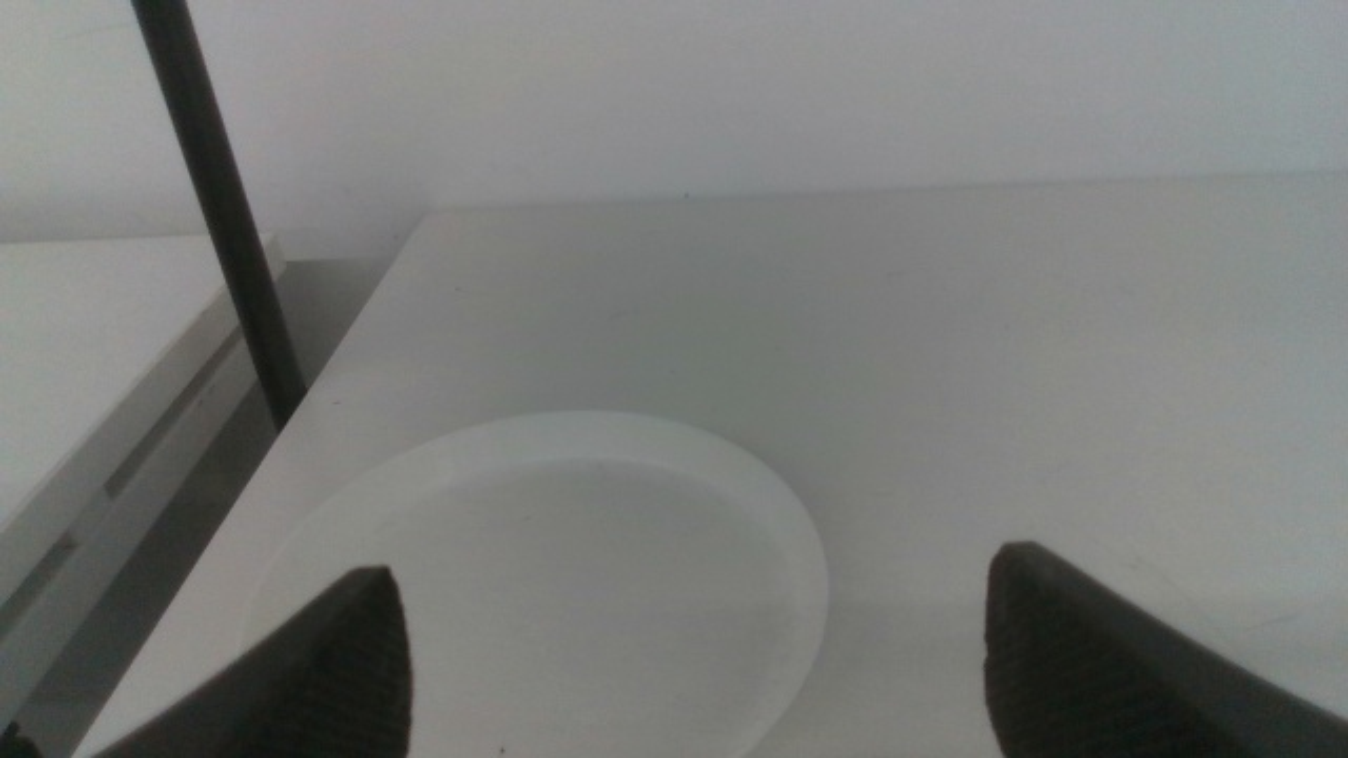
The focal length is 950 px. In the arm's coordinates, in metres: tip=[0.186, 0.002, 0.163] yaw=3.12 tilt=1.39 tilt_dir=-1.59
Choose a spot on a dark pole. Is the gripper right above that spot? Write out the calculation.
Dark pole: pixel (222, 211)
Going straight down, the gripper lands: below the picture
Gap right in the picture ≈ -0.194 m
Gap up in the picture ≈ 0.296 m
Picture right, in the arm's axes = (cos(yaw), sin(yaw)) = (cos(3.12), sin(3.12)) = (-1.000, 0.022)
Picture up, in the arm's axes = (-sin(yaw), cos(yaw)) = (-0.022, -1.000)
Move = gap right · picture right + gap up · picture up = -0.194 · (-1.000, 0.022) + 0.296 · (-0.022, -1.000) = (0.187, -0.300) m
New position = tip + move = (0.186, 0.002) + (0.187, -0.300) = (0.373, -0.298) m
Distance to move = √(0.187² + (-0.300)²) = 0.354 m
Lined up (within 0.02 m)? 0.354 ≥ 0.02, so no
